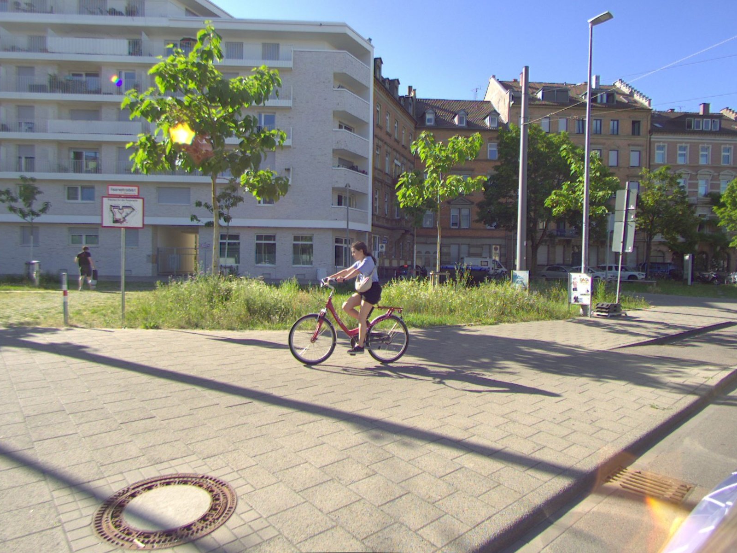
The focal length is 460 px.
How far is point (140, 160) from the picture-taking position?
10.6 m

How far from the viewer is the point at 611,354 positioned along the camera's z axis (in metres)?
7.91

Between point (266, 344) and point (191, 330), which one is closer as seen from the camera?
point (266, 344)

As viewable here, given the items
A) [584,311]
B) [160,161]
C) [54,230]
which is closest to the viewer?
[160,161]

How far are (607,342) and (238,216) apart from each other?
28788mm

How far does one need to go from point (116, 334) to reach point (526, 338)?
739cm

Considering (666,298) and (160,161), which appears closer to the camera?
(160,161)

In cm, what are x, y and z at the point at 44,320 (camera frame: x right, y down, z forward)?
(-612, 80, 841)

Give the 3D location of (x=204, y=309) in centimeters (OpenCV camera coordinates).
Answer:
(-338, 65, 932)

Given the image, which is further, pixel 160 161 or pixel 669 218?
pixel 669 218

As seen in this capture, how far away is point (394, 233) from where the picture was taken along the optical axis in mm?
42978

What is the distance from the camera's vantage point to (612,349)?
27.4 ft

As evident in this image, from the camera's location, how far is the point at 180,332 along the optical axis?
7.89 m

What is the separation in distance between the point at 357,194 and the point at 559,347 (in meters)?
30.7

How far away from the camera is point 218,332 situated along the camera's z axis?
7917 mm

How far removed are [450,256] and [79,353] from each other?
151 feet

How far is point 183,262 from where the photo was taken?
40.5 meters

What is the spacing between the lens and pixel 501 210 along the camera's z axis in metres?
32.4

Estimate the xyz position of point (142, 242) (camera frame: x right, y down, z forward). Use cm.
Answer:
(-1692, -248, 3361)

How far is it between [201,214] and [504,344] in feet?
97.6

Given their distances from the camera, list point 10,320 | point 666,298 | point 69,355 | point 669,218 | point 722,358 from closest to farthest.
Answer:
1. point 69,355
2. point 722,358
3. point 10,320
4. point 666,298
5. point 669,218

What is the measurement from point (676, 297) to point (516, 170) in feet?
45.9

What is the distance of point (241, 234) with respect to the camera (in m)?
34.1
